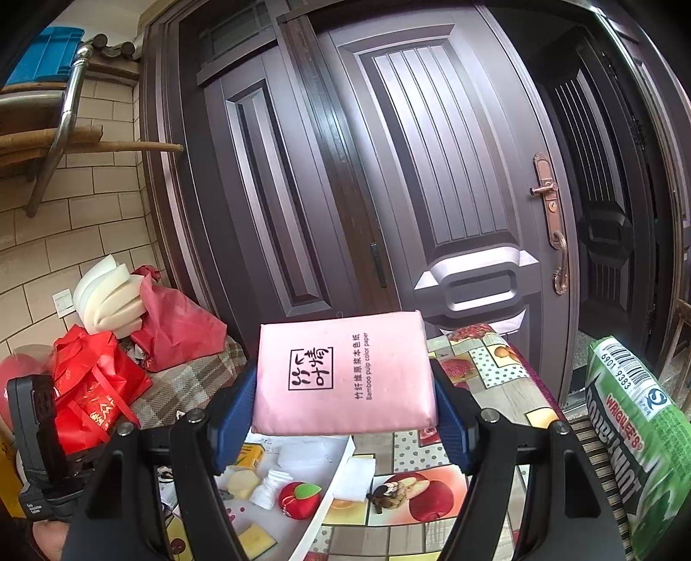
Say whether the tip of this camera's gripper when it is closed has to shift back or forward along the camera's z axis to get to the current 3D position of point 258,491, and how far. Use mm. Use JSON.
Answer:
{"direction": "forward", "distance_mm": 217}

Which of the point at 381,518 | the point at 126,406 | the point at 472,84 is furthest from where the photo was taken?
the point at 472,84

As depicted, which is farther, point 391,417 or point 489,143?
point 489,143

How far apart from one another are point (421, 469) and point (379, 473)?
0.073m

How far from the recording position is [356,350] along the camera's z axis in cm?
10.3

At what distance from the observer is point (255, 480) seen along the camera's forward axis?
0.385 metres

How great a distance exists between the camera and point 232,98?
2.895 ft

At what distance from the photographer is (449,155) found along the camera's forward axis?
31.18 inches

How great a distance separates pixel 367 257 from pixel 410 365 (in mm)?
756

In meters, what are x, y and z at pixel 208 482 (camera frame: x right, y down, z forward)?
(-0.032, 0.045, 0.045)

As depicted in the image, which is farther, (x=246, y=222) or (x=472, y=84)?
(x=246, y=222)

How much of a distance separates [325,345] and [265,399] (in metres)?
0.034

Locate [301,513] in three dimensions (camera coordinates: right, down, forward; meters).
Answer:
(-0.061, 0.335, 0.295)

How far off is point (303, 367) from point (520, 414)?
47.6cm

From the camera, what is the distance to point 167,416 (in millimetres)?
602

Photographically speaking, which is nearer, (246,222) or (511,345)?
(511,345)

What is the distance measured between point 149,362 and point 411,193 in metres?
1.081

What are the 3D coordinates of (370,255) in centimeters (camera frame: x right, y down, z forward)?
(9.0, -11.7, 83.3)

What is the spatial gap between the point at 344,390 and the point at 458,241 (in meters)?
0.913

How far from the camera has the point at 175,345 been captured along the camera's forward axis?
702mm

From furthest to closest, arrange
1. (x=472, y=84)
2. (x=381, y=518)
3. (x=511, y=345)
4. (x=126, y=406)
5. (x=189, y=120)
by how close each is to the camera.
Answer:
(x=189, y=120) → (x=472, y=84) → (x=511, y=345) → (x=126, y=406) → (x=381, y=518)

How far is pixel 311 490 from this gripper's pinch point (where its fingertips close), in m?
0.325

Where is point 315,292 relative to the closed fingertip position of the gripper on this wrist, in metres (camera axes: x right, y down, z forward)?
(-0.106, -0.036, 0.934)

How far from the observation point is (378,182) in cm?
88.8

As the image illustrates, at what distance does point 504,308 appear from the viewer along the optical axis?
90.0 cm

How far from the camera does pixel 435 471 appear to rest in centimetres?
34.7

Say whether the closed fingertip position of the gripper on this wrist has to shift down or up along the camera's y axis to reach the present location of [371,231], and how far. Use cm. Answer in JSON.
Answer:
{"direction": "up", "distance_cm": 22.3}
